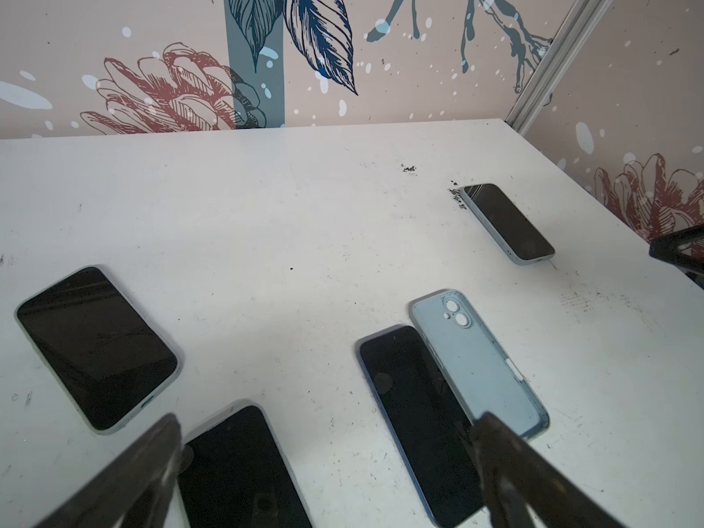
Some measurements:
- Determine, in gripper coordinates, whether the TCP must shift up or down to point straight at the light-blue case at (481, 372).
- Move the gripper down.
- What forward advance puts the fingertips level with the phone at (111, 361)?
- It's 125 mm.
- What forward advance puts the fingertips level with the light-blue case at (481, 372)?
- It's 162 mm.
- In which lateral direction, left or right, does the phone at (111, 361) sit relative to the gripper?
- The phone at (111, 361)? left.
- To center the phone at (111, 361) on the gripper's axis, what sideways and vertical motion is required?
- Move 181 mm left and 99 mm down.
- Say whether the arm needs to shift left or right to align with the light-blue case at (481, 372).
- Should be right.
